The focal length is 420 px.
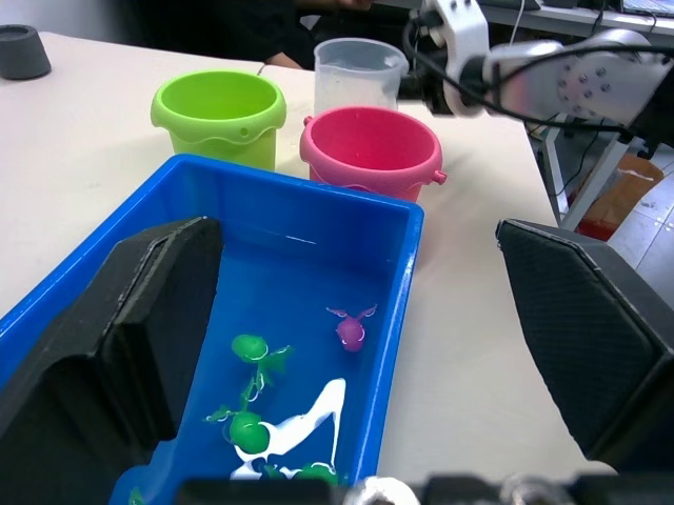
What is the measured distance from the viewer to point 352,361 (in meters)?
0.271

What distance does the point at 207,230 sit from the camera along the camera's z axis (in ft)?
0.292

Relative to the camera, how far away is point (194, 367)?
0.257ft

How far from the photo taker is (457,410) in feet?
0.859

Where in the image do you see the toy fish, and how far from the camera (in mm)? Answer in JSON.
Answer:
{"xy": [350, 329], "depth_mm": 281}

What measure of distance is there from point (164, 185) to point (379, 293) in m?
0.177

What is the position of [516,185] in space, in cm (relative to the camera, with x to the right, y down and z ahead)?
(20.6, -7.2, 46.5)

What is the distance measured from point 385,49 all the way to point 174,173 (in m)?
0.273

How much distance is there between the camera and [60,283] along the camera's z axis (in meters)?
0.223

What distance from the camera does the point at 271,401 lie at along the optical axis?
0.245 m

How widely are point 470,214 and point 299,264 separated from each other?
192mm

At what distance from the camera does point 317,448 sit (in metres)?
0.228

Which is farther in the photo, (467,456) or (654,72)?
(654,72)

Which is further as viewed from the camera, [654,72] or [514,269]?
[654,72]

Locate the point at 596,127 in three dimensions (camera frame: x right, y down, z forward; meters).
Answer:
(0.236, -0.109, 0.367)

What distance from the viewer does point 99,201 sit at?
0.388 m

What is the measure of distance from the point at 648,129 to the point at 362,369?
29.1 cm

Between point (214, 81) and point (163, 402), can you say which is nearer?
point (163, 402)
